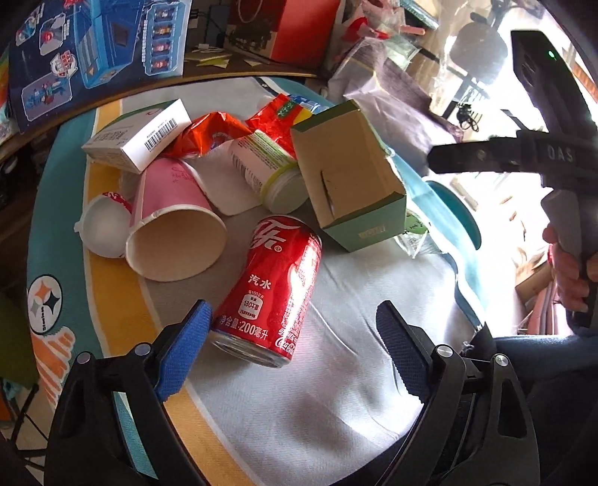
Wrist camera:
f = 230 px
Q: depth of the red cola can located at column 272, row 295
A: Estimated at 12.2 cm.
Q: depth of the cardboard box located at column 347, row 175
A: Estimated at 14.5 cm.
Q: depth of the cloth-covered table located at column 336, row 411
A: Estimated at 13.4 cm.
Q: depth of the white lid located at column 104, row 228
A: Estimated at 15.1 cm.
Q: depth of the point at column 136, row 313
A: Estimated at 14.0 cm.
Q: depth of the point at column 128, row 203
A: Estimated at 17.4 cm.
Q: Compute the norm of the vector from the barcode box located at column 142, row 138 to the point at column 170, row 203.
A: Around 8.2 cm, point to point.
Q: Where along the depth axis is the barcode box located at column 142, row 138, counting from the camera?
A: That's 14.3 cm.
